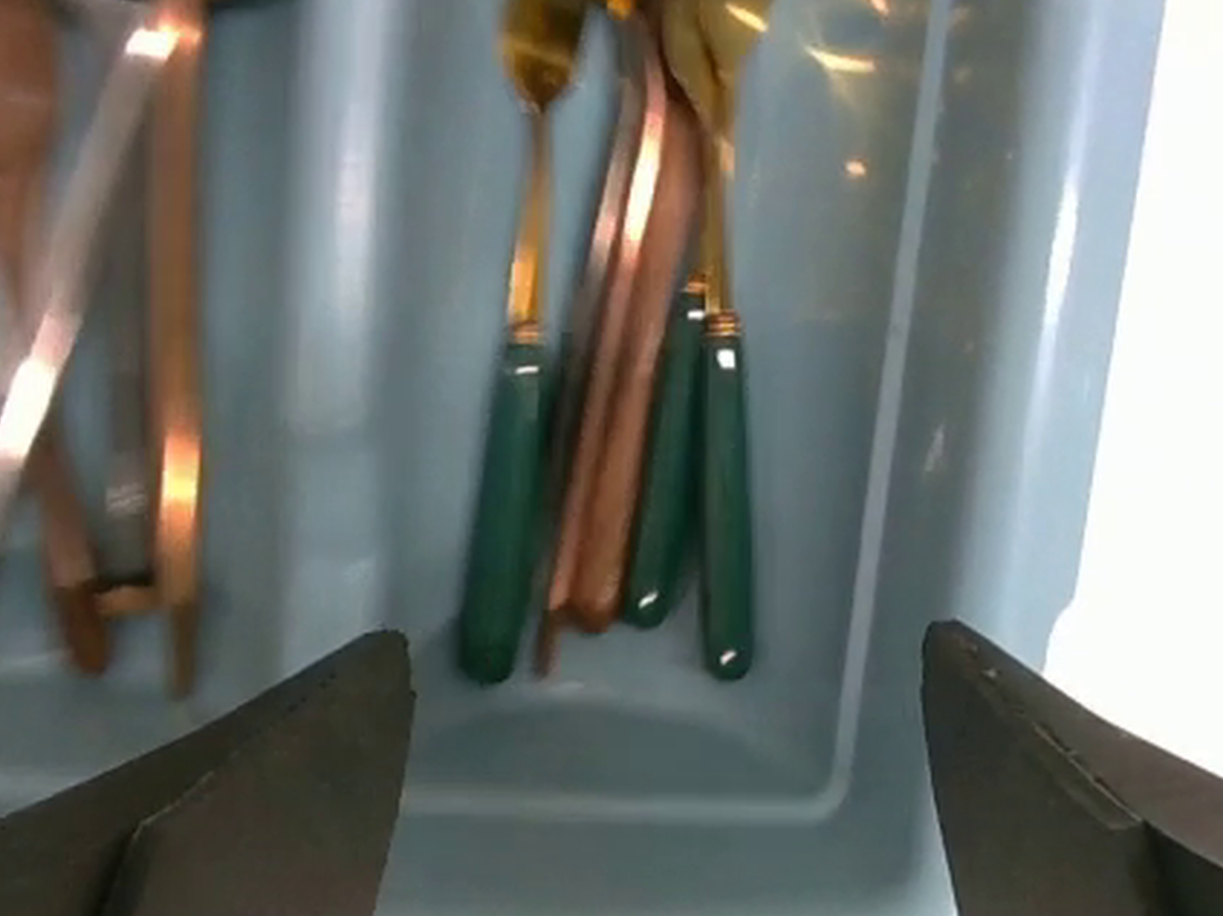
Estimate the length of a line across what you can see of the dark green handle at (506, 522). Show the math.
Physical size ≈ 8.2 cm
Endpoints: (485, 683), (530, 342)
Size in pixels = √((530 − 485)² + (683 − 342)²) = 344 px
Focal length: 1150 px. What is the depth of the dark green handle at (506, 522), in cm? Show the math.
Distance = focal length × physical size / size in pixels = 1150 × 8.2 / 344 = 27.4 cm
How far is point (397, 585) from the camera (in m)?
0.248
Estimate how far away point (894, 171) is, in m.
0.245
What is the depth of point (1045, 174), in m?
0.204
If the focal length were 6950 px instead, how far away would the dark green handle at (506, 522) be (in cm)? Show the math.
Distance = focal length × physical size / size in pixels = 6950 × 8.2 / 344 = 165.7 cm
